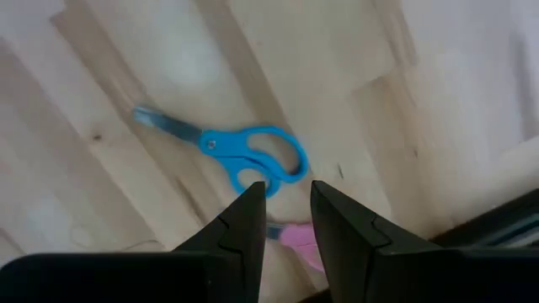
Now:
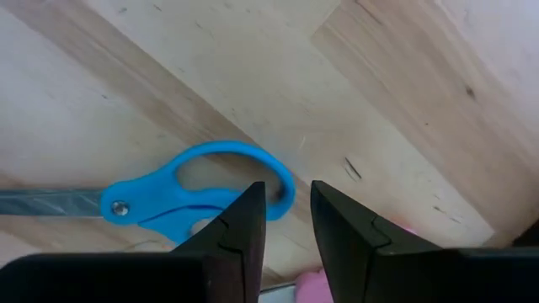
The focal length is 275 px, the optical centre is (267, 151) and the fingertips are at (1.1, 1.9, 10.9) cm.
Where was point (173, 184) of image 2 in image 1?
[243, 142]
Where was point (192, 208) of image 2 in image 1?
[247, 159]
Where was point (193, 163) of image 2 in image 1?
[258, 135]
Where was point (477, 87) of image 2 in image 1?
[420, 152]
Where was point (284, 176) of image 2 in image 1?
[303, 160]
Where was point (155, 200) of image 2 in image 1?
[231, 147]
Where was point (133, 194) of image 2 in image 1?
[220, 139]
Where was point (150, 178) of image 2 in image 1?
[233, 134]
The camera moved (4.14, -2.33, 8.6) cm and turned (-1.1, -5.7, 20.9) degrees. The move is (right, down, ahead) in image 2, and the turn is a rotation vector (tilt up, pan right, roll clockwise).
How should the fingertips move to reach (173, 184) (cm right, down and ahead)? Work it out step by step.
Match in image 1: (243, 142)
Lens distortion: small
Without the rotation = (243, 142) rotated by (1.1, 5.7, -20.9) degrees = (267, 141)
Disparity in x = 267 - 173 = 94 px
Pixels from centre = 267 - 267 = 0 px
Depth = (focal length * move right - pixels from centre * move ahead) / disparity = (275 * 4.14 - 0 * 8.6) / 94 = (1138.5 - 0) / 94 = 1138.5 / 94 = 12.1 cm
Right of the camera = (x - centre x) * depth / focal length = (173 - 267) * 12.1 / 275 = -4.1 cm
Down from the camera = (y - centre y) * depth / focal length = (184 - 151) * 12.1 / 275 = 1.5 cm
Offset = (right, down, depth) - fingertips = (-4.1, 1.5, 12.1) - (1.1, 1.9, 10.9) = (-5.2, -0.4, 1.2) cm
If I closed now, would that point be between the fingertips? no
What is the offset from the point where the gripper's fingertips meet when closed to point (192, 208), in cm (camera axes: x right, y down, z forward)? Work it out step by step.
Match in image 1: (247, 159)
Lens distortion: small
Without the rotation = (247, 159) rotated by (1.1, 5.7, -20.9) degrees = (277, 155)
Disparity in x = 277 - 192 = 85 px
Pixels from centre = 277 - 267 = 10 px
Depth = (focal length * move right - pixels from centre * move ahead) / disparity = (275 * 4.14 - 10 * 8.6) / 85 = (1138.5 - 86) / 85 = 1052.5 / 85 = 12.4 cm
Right of the camera = (x - centre x) * depth / focal length = (192 - 267) * 12.4 / 275 = -3.4 cm
Down from the camera = (y - centre y) * depth / focal length = (208 - 151) * 12.4 / 275 = 2.6 cm
Offset = (right, down, depth) - fingertips = (-3.4, 2.6, 12.4) - (1.1, 1.9, 10.9) = (-4.5, 0.7, 1.5) cm
If I closed now, would that point be between the fingertips? maybe
